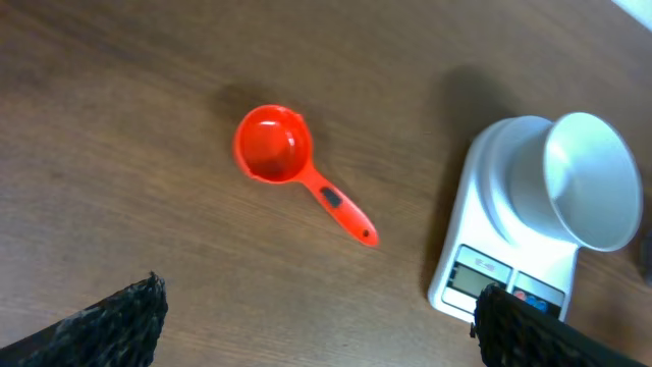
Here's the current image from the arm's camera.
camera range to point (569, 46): 44.5cm
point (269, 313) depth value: 25.2cm
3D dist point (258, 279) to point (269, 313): 2.7cm
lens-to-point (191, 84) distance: 26.0cm
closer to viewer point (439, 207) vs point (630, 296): Point (439, 207)
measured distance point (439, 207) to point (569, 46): 32.8cm
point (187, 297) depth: 23.4cm
